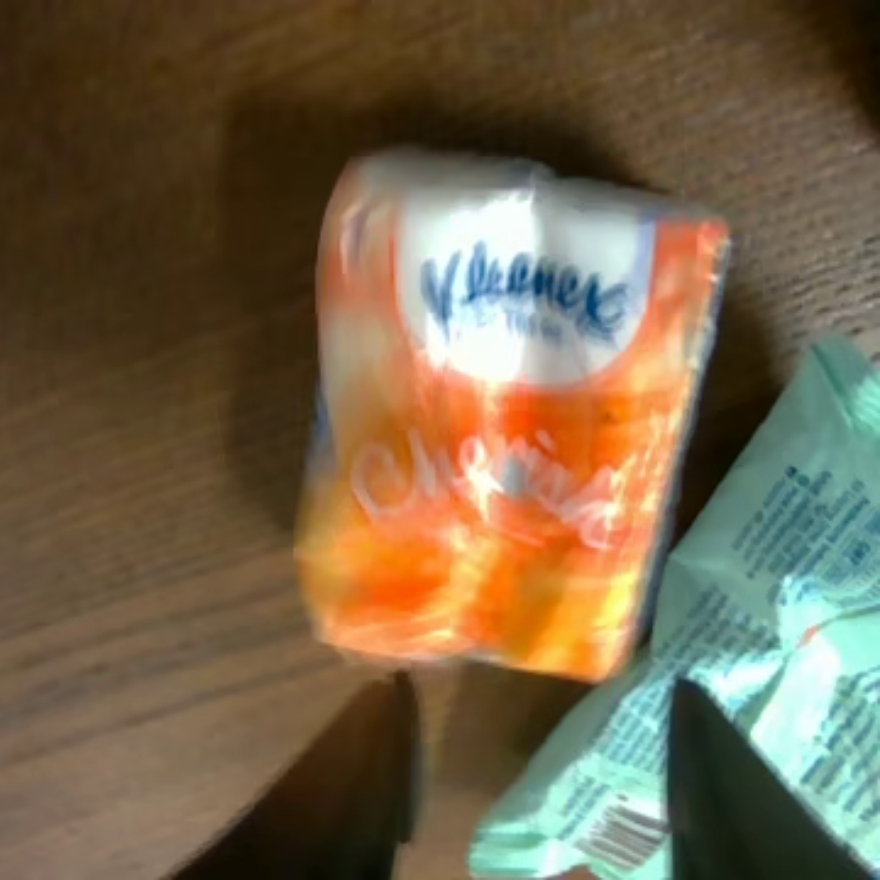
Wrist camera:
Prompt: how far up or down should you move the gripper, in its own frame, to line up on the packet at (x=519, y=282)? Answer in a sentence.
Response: It's 4.9 centimetres up in the gripper's frame.

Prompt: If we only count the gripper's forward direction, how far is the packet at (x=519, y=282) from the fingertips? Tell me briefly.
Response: Roughly 2.0 centimetres ahead of the tips.

